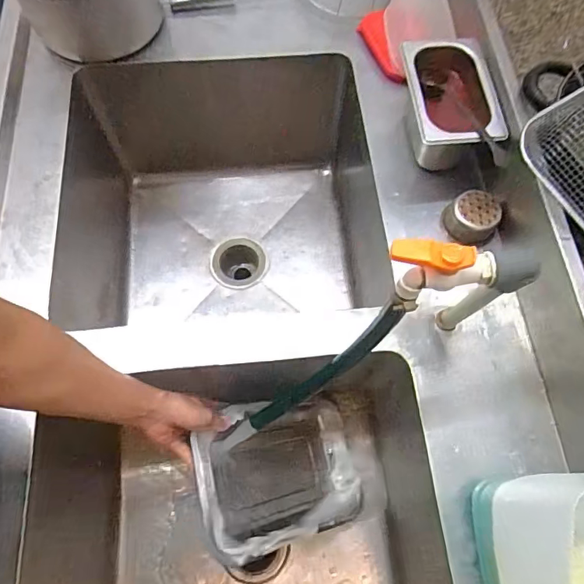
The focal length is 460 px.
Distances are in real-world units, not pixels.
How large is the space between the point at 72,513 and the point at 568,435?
0.666 m

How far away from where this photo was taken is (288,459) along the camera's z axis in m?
0.772

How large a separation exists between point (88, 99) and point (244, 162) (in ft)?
1.090

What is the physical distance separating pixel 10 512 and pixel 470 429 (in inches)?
21.05

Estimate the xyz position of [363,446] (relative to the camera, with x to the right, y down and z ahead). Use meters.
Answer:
(0.126, 0.270, 0.813)

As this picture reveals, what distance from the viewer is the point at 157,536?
772mm

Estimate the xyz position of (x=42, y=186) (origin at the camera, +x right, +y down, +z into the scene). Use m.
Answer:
(-0.359, -0.152, 0.669)

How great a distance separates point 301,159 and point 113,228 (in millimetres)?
436

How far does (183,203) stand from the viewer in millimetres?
1010

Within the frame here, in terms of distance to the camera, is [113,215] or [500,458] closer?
[500,458]

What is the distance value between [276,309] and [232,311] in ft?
0.292

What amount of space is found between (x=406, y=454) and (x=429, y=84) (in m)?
0.581

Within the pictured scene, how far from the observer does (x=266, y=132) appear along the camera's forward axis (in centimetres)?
96.3

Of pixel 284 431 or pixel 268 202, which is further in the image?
pixel 268 202

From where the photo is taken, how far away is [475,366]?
585 millimetres

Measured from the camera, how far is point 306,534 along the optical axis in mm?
695

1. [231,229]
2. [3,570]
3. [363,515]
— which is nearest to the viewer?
[3,570]

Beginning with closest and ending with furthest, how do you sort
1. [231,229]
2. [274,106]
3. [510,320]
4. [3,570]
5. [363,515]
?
[3,570]
[510,320]
[363,515]
[274,106]
[231,229]

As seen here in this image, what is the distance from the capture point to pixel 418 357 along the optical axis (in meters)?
0.587

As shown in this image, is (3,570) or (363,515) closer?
(3,570)

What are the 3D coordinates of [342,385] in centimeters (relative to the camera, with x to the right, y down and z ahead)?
(9.2, 16.9, 83.8)

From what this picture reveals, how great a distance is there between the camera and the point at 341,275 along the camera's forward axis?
0.959 meters

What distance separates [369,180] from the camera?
1.025 m
